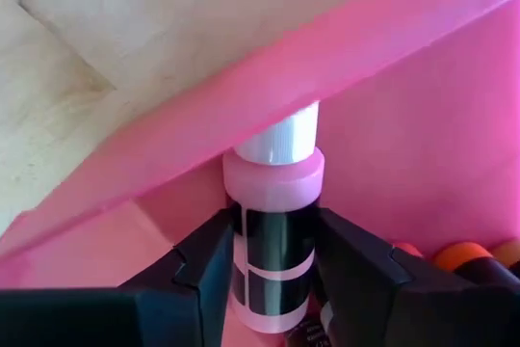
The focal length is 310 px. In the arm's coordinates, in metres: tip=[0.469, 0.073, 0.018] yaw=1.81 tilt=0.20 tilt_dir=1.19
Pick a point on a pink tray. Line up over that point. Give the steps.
Pink tray: pixel (444, 125)
Spot straight below the gripper: (280, 225)
Gap right in the image ≈ 0.073 m
Gap up in the image ≈ 0.025 m
Image right, in the arm's axes = (cos(yaw), sin(yaw)) = (cos(1.81), sin(1.81)) = (-0.237, 0.972)
Image up, in the arm's axes = (-sin(yaw), cos(yaw)) = (-0.972, -0.237)
Move = gap right * image right + gap up * image up = 0.073 * (-0.237, 0.972) + 0.025 * (-0.972, -0.237) = (-0.042, 0.065) m
Goal = tip + move = (0.469, 0.073) + (-0.042, 0.065) = (0.427, 0.138) m
Length of the move = sqrt((-0.042)^2 + 0.065^2) = 0.077 m
Lined up before the move (within 0.02 m)? 0.077 >= 0.02, so no
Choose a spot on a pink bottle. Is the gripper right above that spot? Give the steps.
Pink bottle: pixel (274, 236)
Spot straight below the gripper: (280, 225)
Gap right in the image ≈ -0.006 m
Gap up in the image ≈ 0.007 m (as if seen from straight overhead; perspective puts the point's pixel below the landing spot)
Image right, in the arm's axes = (cos(yaw), sin(yaw)) = (cos(1.81), sin(1.81)) = (-0.237, 0.972)
Image up, in the arm's axes = (-sin(yaw), cos(yaw)) = (-0.972, -0.237)
Move = gap right * image right + gap up * image up = -0.006 * (-0.237, 0.972) + 0.007 * (-0.972, -0.237) = (-0.005, -0.007) m
Goal = tip + move = (0.469, 0.073) + (-0.005, -0.007) = (0.464, 0.066) m
Length of the move = sqrt((-0.005)^2 + (-0.007)^2) = 0.009 m
Lined up (within 0.02 m)? 0.009 < 0.02, so yes
